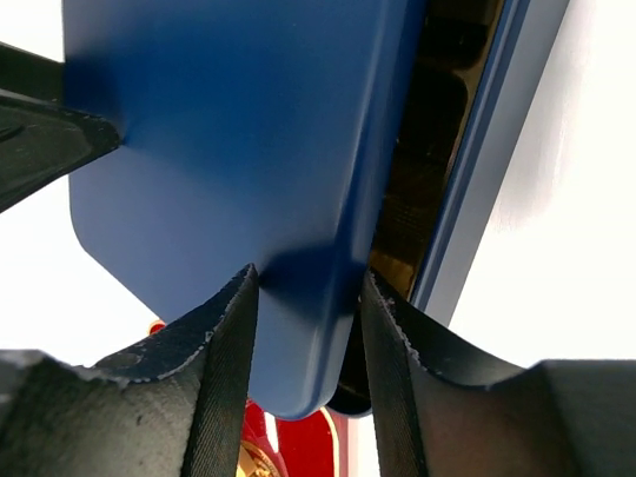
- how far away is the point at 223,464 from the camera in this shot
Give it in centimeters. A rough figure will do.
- Approximately 9 centimeters.
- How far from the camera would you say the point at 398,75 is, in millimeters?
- The point at 398,75 sits about 109 millimeters away.
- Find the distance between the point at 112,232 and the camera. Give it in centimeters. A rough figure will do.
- Somewhere near 22 centimeters.
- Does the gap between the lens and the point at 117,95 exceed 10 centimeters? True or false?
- True.
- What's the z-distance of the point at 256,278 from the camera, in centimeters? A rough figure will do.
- Roughly 14 centimeters from the viewpoint.
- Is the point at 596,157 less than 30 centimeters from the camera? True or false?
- True.
